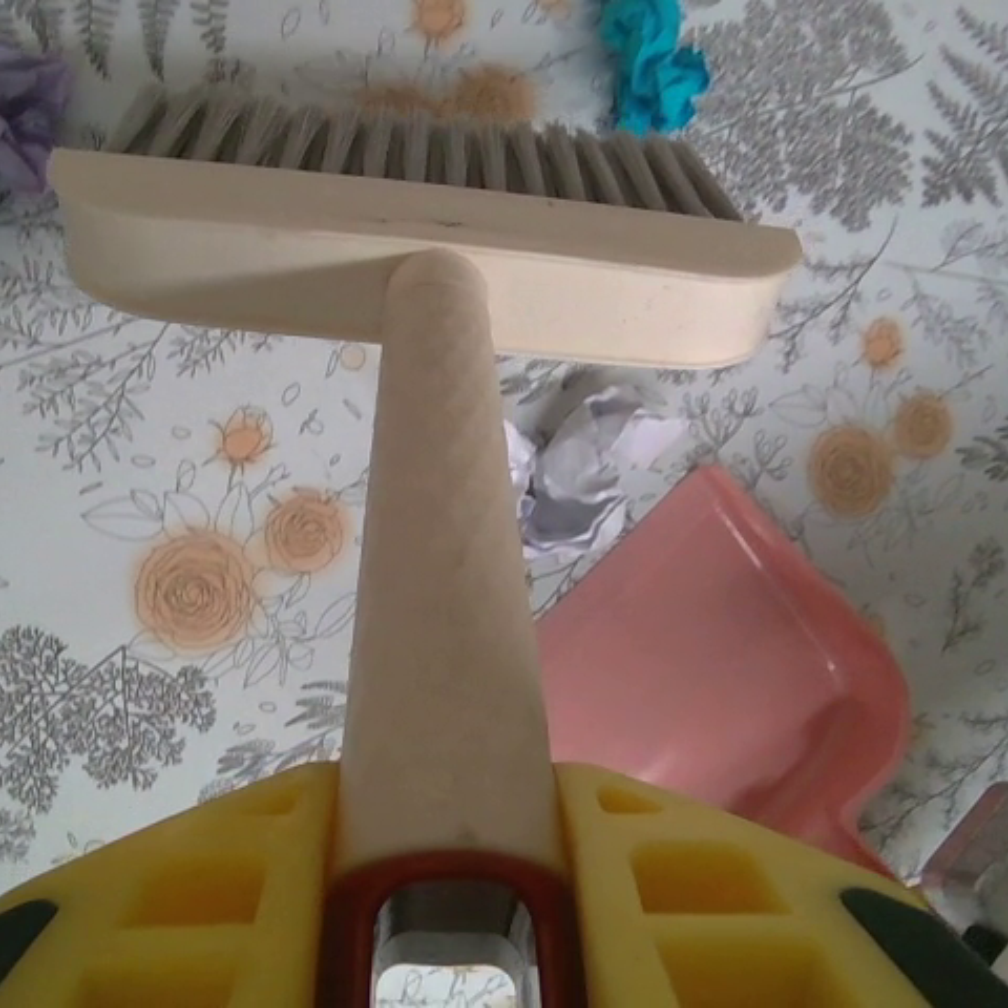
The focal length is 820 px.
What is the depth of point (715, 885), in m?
0.072
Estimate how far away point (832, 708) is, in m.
0.326
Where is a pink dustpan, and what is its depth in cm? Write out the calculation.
Pixel: (740, 652)
Opposite edges: (572, 591), (909, 709)
Span in the image = √((909 - 572)² + (709 - 591)²) = 357 px
Physical span ≈ 13.6 cm
Distance = focal length × physical span / span in the image = 820 × 13.6 / 357 = 31.2 cm
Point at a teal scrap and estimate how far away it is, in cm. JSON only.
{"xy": [652, 53], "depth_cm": 28.4}
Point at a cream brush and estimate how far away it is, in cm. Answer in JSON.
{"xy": [425, 232], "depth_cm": 15.4}
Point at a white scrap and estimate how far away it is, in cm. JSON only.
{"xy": [582, 473], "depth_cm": 30.8}
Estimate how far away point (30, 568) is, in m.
0.267
